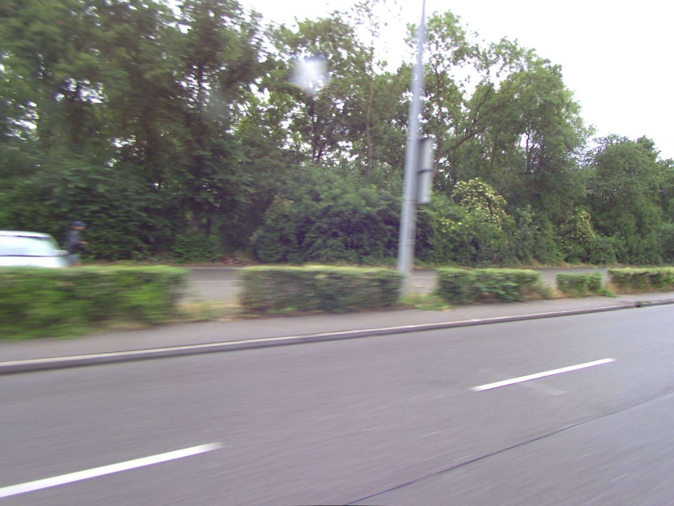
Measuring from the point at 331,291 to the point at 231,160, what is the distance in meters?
20.2

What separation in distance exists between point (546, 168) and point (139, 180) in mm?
34319

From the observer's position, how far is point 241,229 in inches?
1178

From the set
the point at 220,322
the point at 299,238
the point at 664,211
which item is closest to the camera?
the point at 220,322

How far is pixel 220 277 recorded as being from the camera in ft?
47.8

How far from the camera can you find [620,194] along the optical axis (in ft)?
159

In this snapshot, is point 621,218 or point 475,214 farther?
point 621,218

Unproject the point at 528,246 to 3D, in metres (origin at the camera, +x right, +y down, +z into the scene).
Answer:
(17.35, -0.59, 37.37)

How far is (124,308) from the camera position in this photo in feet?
23.5

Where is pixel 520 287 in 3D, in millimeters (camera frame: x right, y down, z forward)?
(5701, 1033, 12855)

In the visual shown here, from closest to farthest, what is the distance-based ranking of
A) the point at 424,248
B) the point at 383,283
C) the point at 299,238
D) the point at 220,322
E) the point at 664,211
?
the point at 220,322
the point at 383,283
the point at 424,248
the point at 299,238
the point at 664,211

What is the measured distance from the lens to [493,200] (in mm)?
32453

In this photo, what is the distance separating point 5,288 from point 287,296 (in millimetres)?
4630

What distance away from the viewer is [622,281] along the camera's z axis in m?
16.7

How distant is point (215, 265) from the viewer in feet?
67.1

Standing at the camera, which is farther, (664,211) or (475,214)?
(664,211)

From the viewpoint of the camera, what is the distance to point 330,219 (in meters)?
23.7

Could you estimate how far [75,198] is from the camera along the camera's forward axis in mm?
20785

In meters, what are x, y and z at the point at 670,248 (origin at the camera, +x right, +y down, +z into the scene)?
(39.80, -0.57, 49.07)

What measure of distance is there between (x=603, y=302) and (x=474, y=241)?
18740mm

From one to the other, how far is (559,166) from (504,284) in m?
31.3

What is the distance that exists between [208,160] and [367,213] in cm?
938

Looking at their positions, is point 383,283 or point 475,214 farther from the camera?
point 475,214
